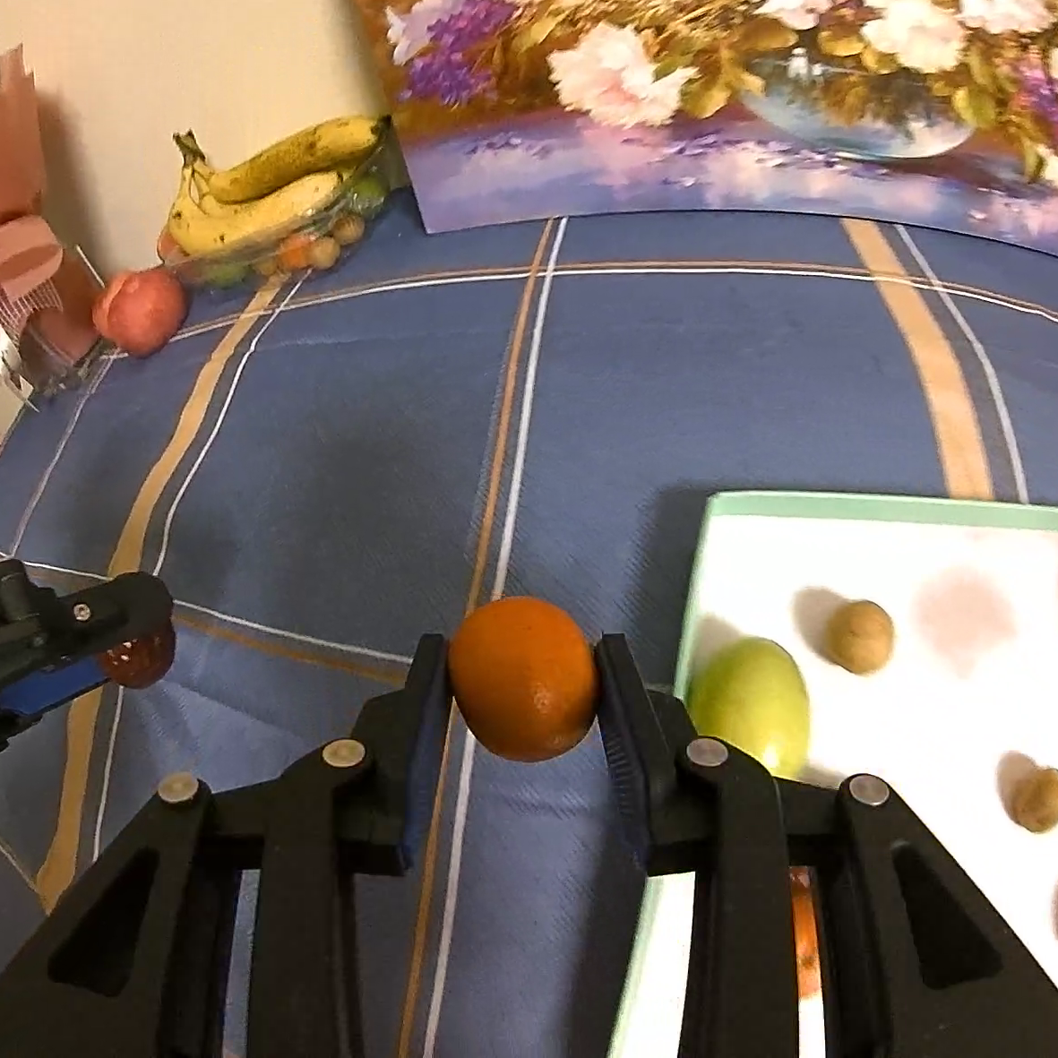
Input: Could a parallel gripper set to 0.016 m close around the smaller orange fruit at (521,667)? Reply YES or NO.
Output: NO
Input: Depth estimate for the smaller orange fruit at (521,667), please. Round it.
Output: 10 cm
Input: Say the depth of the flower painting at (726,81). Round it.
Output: 24 cm
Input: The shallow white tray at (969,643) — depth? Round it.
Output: 15 cm
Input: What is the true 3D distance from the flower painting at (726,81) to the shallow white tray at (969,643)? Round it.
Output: 32 cm
